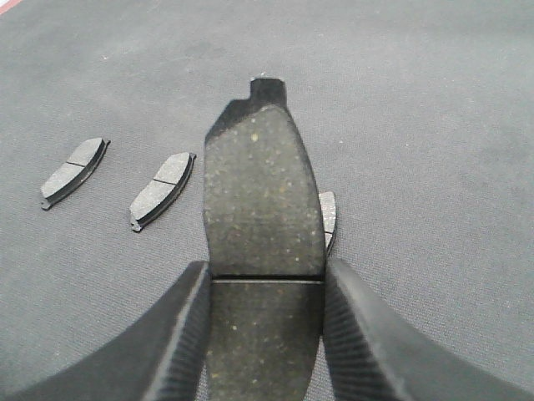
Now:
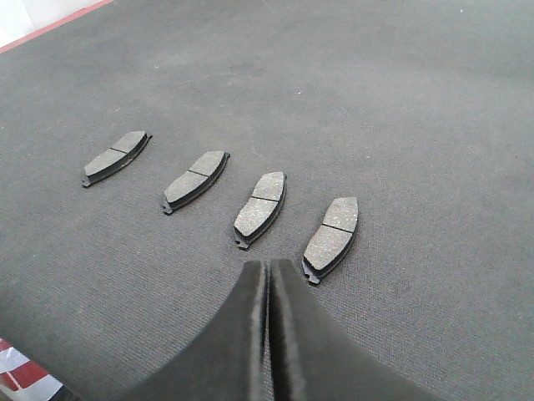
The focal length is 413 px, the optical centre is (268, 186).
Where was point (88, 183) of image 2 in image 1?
[47, 205]
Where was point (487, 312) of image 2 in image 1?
[475, 304]
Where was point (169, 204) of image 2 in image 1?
[137, 221]
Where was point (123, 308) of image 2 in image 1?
[102, 345]
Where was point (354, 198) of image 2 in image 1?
[330, 193]
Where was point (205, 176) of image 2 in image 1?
[172, 185]
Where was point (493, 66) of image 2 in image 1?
[462, 21]
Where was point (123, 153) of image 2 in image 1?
[81, 166]
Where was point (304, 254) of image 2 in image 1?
hidden
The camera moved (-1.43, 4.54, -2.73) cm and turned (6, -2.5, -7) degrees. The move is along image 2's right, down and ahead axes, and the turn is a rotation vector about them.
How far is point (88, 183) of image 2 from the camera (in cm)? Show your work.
In image 1: (47, 205)
Lens distortion: small
Corrected for the turn = (47, 205) rotated by (-6, 2.5, 7) degrees = (65, 222)
Parallax in y = 222 - 183 = 39 px
Pixels from centre = 222 - 186 = 36 px
Depth = (focal length · move down - pixels from centre · move ahead) / parallax = (413 · 4.54 - 36 · (-2.73)) / 39 = (1875.02 - (-98.28)) / 39 = 1973.3 / 39 = 50.6 cm
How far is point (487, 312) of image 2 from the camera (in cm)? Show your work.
In image 1: (475, 304)
Lens distortion: small
Corrected for the turn = (475, 304) rotated by (-6, 2.5, 7) degrees = (487, 383)
Parallax in y = 383 - 312 = 71 px
Pixels from centre = 383 - 186 = 197 px
Depth = (focal length · move down - pixels from centre · move ahead) / parallax = (413 · 4.54 - 197 · (-2.73)) / 71 = (1875.02 - (-537.81)) / 71 = 2412.83 / 71 = 34.0 cm
